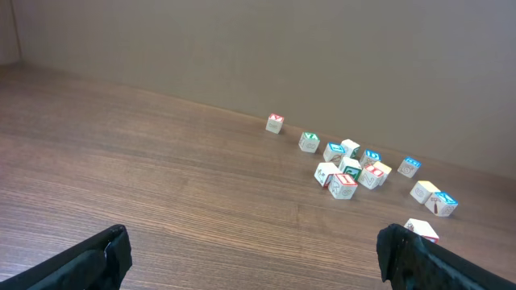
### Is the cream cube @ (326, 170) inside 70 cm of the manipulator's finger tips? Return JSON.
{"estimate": true}

